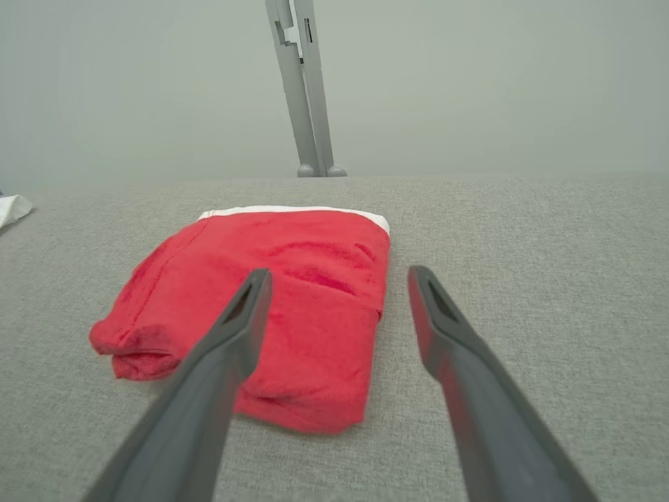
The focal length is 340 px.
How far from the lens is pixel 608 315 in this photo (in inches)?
8.80

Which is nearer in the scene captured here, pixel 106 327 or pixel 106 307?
pixel 106 327

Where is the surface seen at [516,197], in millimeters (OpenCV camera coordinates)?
(178, -52, 340)

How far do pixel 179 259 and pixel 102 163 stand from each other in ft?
2.72

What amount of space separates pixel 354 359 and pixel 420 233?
15.4 cm

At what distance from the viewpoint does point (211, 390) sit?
0.228 ft

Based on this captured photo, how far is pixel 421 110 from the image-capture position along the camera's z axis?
0.62 m

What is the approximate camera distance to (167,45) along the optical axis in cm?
63.9

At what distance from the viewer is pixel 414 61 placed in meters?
0.57

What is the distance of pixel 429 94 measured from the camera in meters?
0.60

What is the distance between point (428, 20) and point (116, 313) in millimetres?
584

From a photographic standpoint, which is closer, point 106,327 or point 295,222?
point 106,327

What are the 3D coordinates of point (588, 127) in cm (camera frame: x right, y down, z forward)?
(43.2, -20.9, 58.3)

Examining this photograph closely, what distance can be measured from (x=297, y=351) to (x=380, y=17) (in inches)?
22.10

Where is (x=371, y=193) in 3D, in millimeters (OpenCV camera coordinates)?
(41, -62, 373)

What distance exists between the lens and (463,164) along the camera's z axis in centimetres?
66.9

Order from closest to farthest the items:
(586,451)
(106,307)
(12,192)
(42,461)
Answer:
(586,451)
(42,461)
(106,307)
(12,192)

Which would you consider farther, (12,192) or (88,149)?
(12,192)

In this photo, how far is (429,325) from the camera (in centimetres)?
8.8

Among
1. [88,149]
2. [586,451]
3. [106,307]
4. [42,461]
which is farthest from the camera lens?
[88,149]

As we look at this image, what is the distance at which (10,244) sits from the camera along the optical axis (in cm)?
38.1

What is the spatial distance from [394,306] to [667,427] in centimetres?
15.6

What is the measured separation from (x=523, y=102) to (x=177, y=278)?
61.5 centimetres
